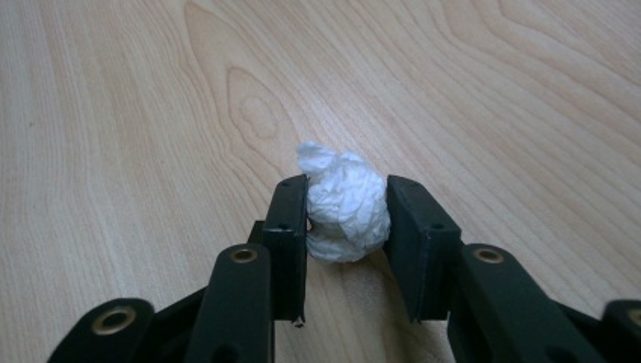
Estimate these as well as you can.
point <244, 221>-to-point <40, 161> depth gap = 0.022 meters.
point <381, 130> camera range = 0.132 meters.
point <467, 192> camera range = 0.118 meters.
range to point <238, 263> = 0.065 meters.
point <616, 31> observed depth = 0.138 meters.
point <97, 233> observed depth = 0.128 meters.
